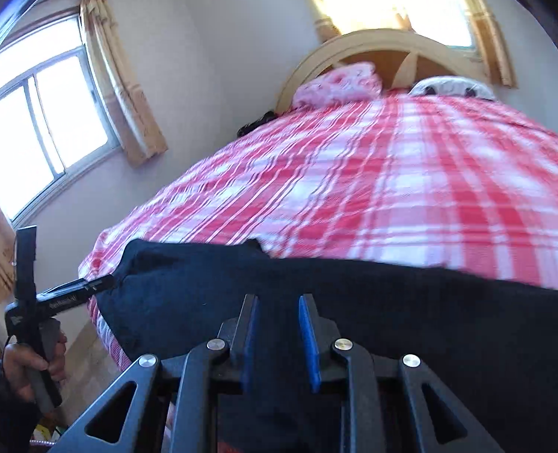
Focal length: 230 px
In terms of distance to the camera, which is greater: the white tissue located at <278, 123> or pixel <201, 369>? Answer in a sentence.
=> I don't see any white tissue in this image.
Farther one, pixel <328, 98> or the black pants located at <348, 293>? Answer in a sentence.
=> Pixel <328, 98> is deeper.
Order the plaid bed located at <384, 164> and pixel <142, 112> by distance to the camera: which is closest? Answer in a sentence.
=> The plaid bed located at <384, 164> is in front.
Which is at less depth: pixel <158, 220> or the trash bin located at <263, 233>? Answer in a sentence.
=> I can't tell, because I don't see any trash bin.
